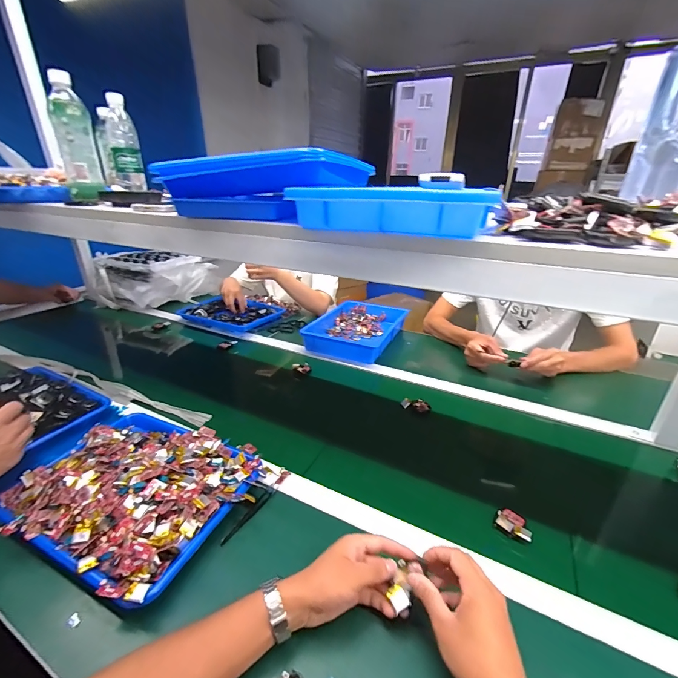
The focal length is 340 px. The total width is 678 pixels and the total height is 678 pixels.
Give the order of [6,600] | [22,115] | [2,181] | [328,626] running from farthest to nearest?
[22,115] > [2,181] > [6,600] > [328,626]

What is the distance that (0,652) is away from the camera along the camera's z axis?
46.7 cm

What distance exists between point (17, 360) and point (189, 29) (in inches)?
79.48

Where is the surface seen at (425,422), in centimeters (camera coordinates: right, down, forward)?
(31.5, 30.2, 124.0)

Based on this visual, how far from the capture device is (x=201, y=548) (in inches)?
17.97

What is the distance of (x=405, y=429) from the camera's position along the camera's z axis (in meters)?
1.30

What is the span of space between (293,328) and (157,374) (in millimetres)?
795

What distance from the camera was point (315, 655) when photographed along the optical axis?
1.201 feet

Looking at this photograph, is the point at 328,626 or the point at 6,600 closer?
the point at 328,626

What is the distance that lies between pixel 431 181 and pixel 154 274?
3.632ft

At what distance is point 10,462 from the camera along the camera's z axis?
494 mm

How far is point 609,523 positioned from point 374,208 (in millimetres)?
934

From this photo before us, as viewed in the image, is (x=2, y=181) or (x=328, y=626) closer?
(x=328, y=626)

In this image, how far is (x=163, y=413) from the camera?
2.424 feet

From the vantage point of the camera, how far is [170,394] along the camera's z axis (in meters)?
1.60

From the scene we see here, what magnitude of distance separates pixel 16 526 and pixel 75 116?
66.8 cm

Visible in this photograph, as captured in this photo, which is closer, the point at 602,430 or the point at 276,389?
the point at 602,430

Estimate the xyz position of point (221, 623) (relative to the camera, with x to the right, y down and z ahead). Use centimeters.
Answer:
(-11.7, 28.3, 33.9)

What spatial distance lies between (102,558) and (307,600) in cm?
26.5

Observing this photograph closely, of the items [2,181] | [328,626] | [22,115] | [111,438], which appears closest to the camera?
[328,626]

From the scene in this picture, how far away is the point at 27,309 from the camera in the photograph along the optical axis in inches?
57.82

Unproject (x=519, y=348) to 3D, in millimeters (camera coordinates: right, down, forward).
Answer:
(579, 32, 1098)

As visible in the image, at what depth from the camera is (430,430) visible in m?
1.24
